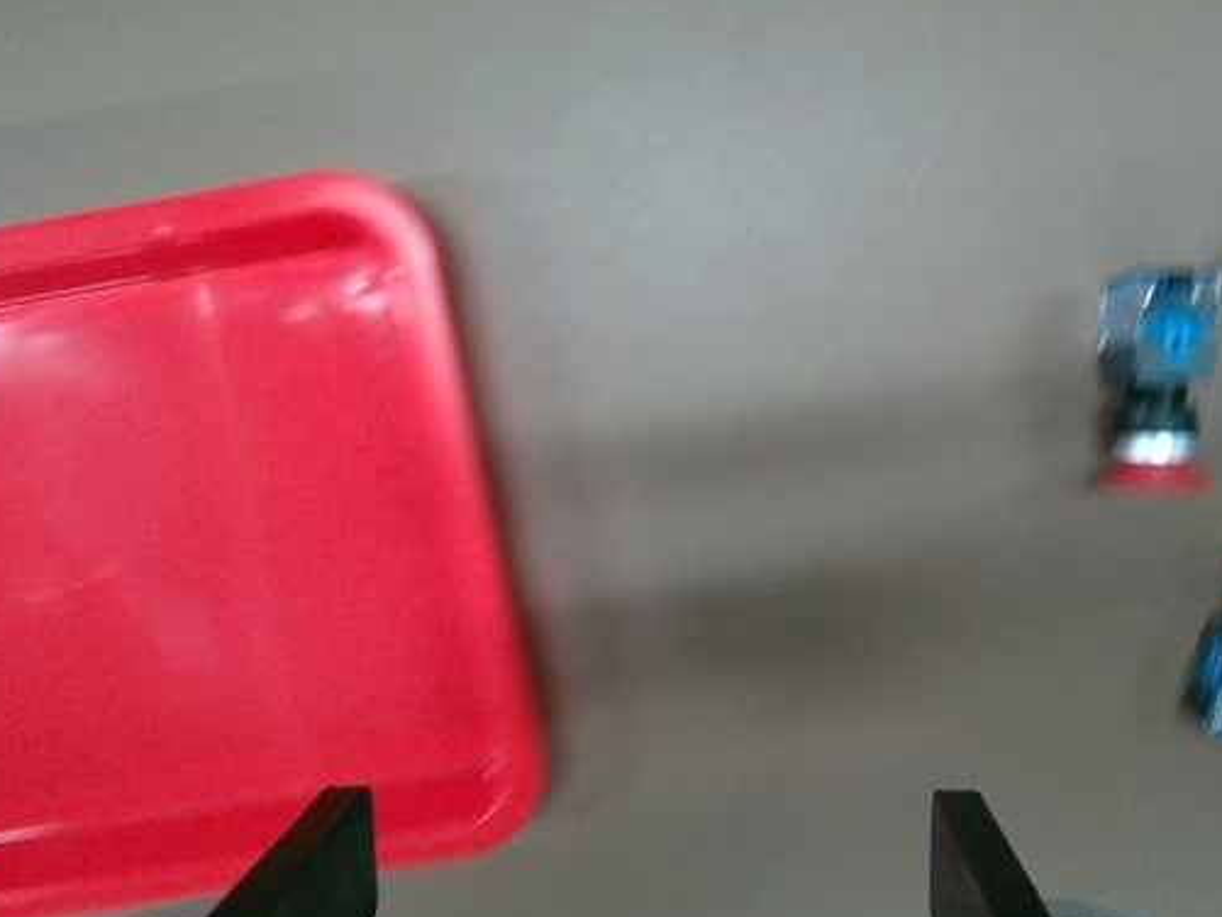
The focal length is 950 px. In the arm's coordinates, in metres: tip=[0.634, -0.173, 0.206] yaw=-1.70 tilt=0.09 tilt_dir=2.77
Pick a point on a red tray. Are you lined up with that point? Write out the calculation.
Red tray: at (174, 564)
Spot straight below the gripper: (701, 512)
Gap right in the picture ≈ -0.215 m
Gap up in the picture ≈ -0.018 m
Picture right, in the arm's axes = (cos(yaw), sin(yaw)) = (cos(-1.70), sin(-1.70)) = (-0.129, -0.992)
Picture up, in the arm's axes = (-sin(yaw), cos(yaw)) = (0.992, -0.129)
Move = gap right × picture right + gap up × picture up = -0.215 × (-0.129, -0.992) + (-0.018) × (0.992, -0.129) = (0.010, 0.216) m
Goal = tip + move = (0.634, -0.173) + (0.010, 0.216) = (0.644, 0.043) m
Distance to move = √(0.010² + 0.216²) = 0.216 m
Lined up (within 0.02 m)? 0.216 ≥ 0.02, so no
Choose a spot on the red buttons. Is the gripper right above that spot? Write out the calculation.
Red buttons: at (1159, 381)
Spot straight below the gripper: (701, 512)
Gap right in the picture ≈ 0.166 m
Gap up in the picture ≈ 0.053 m
Picture right, in the arm's axes = (cos(yaw), sin(yaw)) = (cos(-1.70), sin(-1.70)) = (-0.129, -0.992)
Picture up, in the arm's axes = (-sin(yaw), cos(yaw)) = (0.992, -0.129)
Move = gap right × picture right + gap up × picture up = 0.166 × (-0.129, -0.992) + 0.053 × (0.992, -0.129) = (0.031, -0.172) m
Goal = tip + move = (0.634, -0.173) + (0.031, -0.172) = (0.665, -0.345) m
Distance to move = √(0.031² + (-0.172)²) = 0.175 m
Lined up (within 0.02 m)? 0.175 ≥ 0.02, so no
